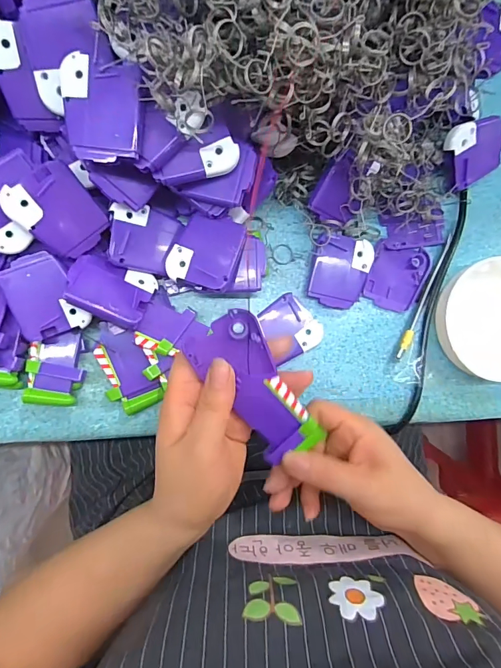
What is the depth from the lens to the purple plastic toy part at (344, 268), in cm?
35.1
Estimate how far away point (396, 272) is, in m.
0.35
